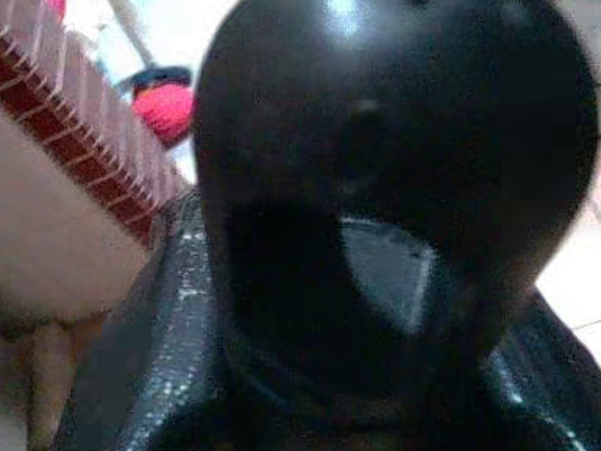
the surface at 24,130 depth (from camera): 30.7 in.
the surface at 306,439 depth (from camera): 2.5 in.
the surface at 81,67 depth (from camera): 34.7 in.
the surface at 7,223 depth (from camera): 36.5 in.
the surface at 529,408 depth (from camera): 2.6 in.
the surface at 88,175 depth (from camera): 34.2 in.
